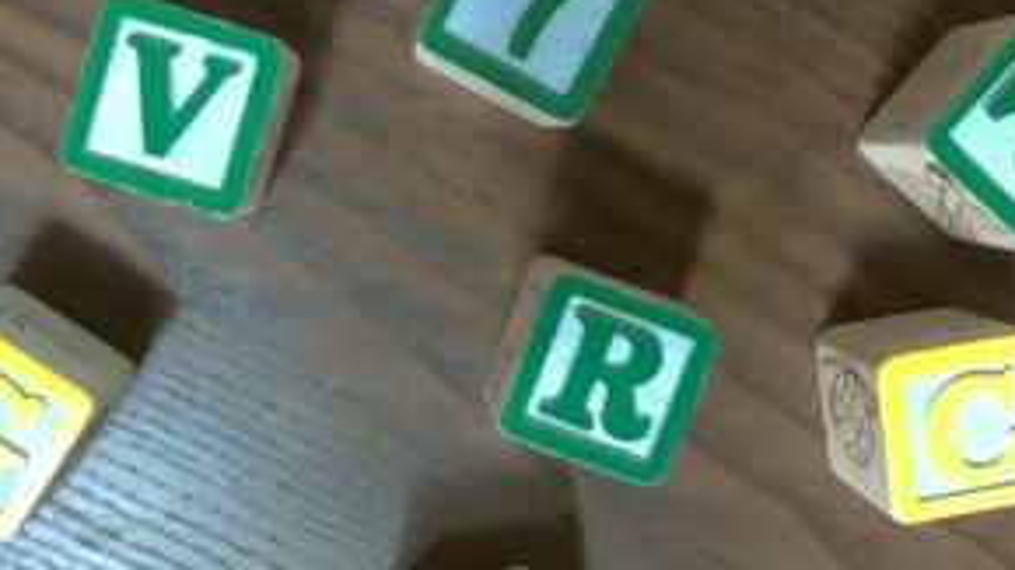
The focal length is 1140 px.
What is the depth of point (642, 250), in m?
0.218
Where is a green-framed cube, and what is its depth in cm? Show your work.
Location: (190, 78)
Endpoints: (80, 76), (278, 135)
Span in the image = sqrt((278 - 80)^2 + (135 - 76)^2) = 207 px
Physical span: about 3.2 cm
Distance from the camera = focal length * physical span / span in the image = 1140 * 3.2 / 207 = 17.6 cm
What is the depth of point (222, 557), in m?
0.222
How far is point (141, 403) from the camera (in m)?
0.218
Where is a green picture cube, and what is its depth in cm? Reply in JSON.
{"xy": [526, 29], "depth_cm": 18.3}
